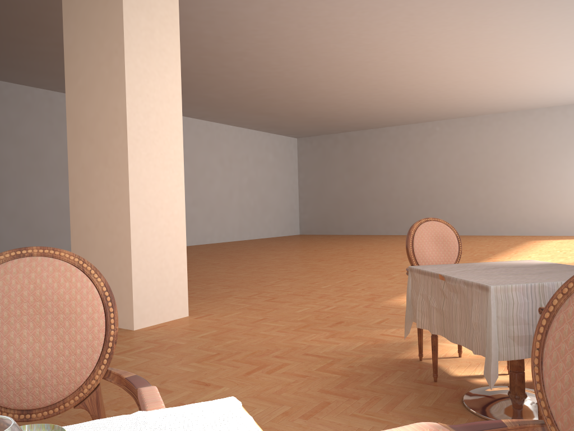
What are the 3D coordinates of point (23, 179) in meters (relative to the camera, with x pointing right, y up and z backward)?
(-5.95, 0.94, -11.21)

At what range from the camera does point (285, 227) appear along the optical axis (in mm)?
19890

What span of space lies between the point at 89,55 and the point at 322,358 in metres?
3.40

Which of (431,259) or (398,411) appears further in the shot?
(431,259)

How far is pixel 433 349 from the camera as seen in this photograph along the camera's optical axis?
2840 mm

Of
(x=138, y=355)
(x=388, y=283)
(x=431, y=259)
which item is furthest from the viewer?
(x=388, y=283)

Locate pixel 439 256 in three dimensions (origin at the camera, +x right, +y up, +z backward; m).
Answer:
(1.01, -0.23, -3.29)

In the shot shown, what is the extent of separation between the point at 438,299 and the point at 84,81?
149 inches

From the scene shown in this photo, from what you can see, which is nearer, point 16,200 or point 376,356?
point 376,356

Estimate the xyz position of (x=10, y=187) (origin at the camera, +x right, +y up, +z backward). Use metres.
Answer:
(-6.10, 0.76, -10.98)

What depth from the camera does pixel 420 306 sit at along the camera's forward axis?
260cm

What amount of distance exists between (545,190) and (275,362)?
1485 centimetres

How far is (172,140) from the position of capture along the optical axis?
4723mm

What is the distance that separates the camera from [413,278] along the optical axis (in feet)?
8.87

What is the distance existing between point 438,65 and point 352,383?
926 centimetres

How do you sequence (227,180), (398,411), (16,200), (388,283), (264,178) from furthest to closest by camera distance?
(264,178)
(227,180)
(16,200)
(388,283)
(398,411)

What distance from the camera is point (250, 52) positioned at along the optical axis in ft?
30.7

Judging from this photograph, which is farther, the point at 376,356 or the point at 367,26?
the point at 367,26

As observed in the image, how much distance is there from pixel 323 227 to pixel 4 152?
1211cm

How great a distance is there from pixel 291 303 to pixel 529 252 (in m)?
6.98

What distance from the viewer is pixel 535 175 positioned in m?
15.7

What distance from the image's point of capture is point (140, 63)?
4421 millimetres

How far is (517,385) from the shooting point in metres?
2.43
